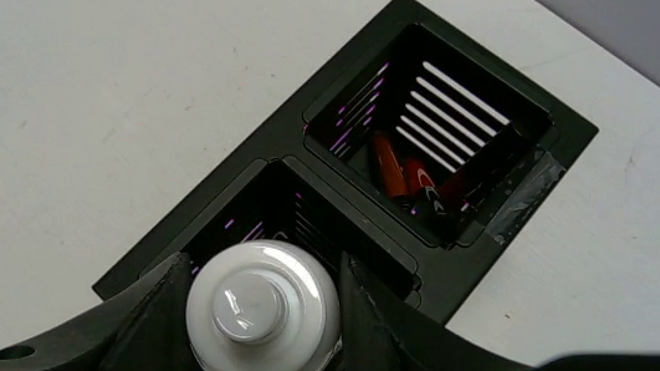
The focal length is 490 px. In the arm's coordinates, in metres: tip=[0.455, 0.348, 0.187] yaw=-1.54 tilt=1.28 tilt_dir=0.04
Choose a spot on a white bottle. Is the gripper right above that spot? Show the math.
White bottle: pixel (262, 304)
Spot straight below the gripper: (265, 266)
Error right in the image ≈ 0.001 m
Error up in the image ≈ -0.015 m
Image right, in the arm's axes = (cos(yaw), sin(yaw)) = (cos(-1.54), sin(-1.54)) = (0.031, -1.000)
Image up, in the arm's axes = (-sin(yaw), cos(yaw)) = (1.000, 0.031)
Move = error right × image right + error up × image up = 0.001 × (0.031, -1.000) + (-0.015) × (1.000, 0.031) = (-0.015, -0.001) m
Target = tip + move = (0.455, 0.348) + (-0.015, -0.001) = (0.440, 0.347) m
Distance to move = √((-0.015)² + (-0.001)²) = 0.015 m
Lined up (within 0.02 m)? 0.015 < 0.02, so yes
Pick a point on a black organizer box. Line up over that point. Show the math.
Black organizer box: pixel (494, 140)
Spot straight below the gripper: (265, 266)
Error right in the image ≈ 0.101 m
Error up in the image ≈ 0.075 m
Image right, in the arm's axes = (cos(yaw), sin(yaw)) = (cos(-1.54), sin(-1.54)) = (0.031, -1.000)
Image up, in the arm's axes = (-sin(yaw), cos(yaw)) = (1.000, 0.031)
Move = error right × image right + error up × image up = 0.101 × (0.031, -1.000) + 0.075 × (1.000, 0.031) = (0.078, -0.099) m
Target = tip + move = (0.455, 0.348) + (0.078, -0.099) = (0.533, 0.249) m
Distance to move = √(0.078² + (-0.099)²) = 0.126 m
Lined up already (within 0.02 m)? 0.126 ≥ 0.02, so no
